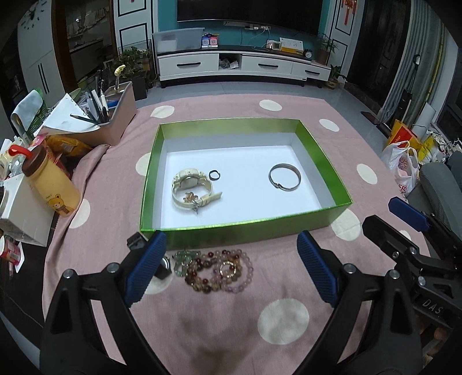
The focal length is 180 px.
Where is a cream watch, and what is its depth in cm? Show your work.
Location: (191, 187)
Opposite edges: (177, 174), (205, 205)
Size in pixels = √((205 − 177)² + (205 − 174)²) = 42 px
Actual size ≈ 6.4 cm
Distance = focal length × actual size ÷ size in pixels = 180 × 6.4 ÷ 42 = 27.4 cm
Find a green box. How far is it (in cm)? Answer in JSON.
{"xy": [239, 233], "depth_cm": 20.5}
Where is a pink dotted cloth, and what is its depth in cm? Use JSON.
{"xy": [282, 320], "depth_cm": 17.4}
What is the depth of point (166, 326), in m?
0.16
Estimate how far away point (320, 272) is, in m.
0.07
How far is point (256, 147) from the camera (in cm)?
36.7
